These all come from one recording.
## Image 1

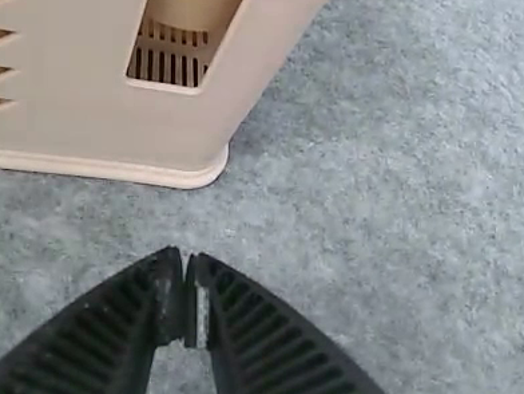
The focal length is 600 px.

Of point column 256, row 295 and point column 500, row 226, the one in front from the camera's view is point column 256, row 295.
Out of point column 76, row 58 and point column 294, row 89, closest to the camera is point column 76, row 58.
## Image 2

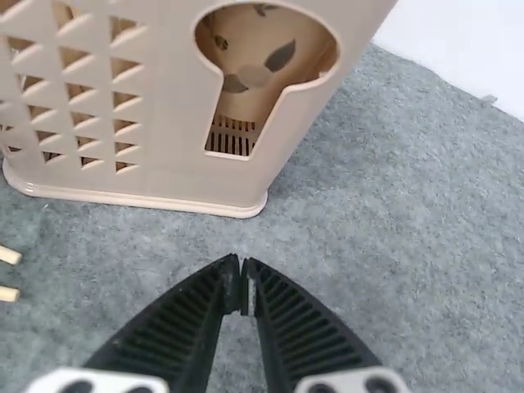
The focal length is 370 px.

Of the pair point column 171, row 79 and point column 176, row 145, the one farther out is point column 176, row 145.
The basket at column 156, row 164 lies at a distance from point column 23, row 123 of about 56 mm.
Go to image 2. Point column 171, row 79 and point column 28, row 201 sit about 109 mm from each other.
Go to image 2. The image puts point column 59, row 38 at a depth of 117 mm.
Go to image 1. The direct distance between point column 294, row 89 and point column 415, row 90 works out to 60 mm.
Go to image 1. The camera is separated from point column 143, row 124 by 192 mm.
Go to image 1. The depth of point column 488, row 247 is 250 mm.
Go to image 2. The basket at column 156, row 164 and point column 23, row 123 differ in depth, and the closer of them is point column 23, row 123.
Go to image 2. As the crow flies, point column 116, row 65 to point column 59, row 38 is 19 mm.
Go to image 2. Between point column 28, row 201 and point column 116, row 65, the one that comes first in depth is point column 116, row 65.
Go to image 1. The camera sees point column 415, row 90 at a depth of 275 mm.
